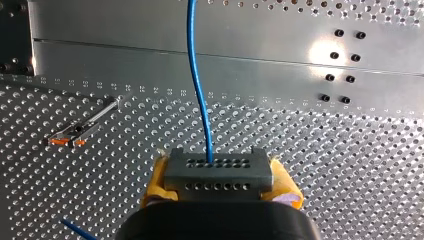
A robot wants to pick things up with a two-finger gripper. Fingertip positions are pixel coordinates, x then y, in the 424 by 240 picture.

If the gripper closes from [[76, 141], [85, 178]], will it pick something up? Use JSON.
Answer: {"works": false, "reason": "finger_hits_object"}

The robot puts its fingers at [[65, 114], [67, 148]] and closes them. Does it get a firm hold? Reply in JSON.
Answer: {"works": true}

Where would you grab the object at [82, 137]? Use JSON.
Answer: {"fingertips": [[47, 131], [102, 133]]}

